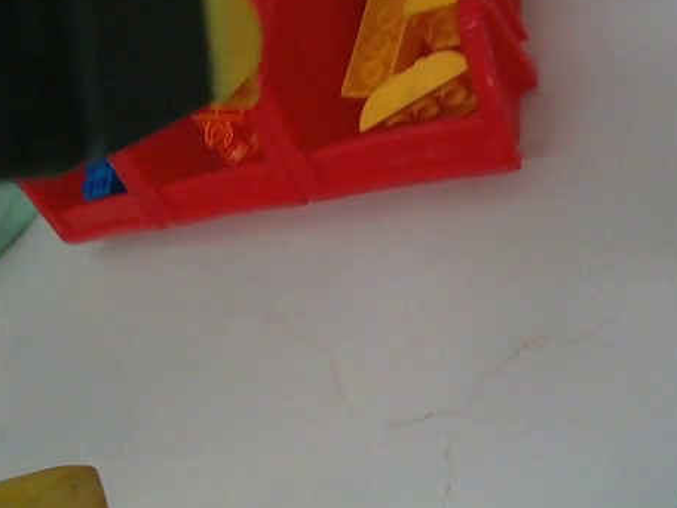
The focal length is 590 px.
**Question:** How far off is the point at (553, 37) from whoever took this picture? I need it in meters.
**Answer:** approximately 0.290 m

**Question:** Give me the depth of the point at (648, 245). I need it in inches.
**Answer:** approximately 9.3 in

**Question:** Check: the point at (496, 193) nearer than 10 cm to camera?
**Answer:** no

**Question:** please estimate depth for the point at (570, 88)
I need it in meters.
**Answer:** approximately 0.277 m

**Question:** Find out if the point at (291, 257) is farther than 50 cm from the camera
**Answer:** no

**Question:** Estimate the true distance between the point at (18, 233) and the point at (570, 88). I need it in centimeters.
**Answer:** approximately 51.2 cm

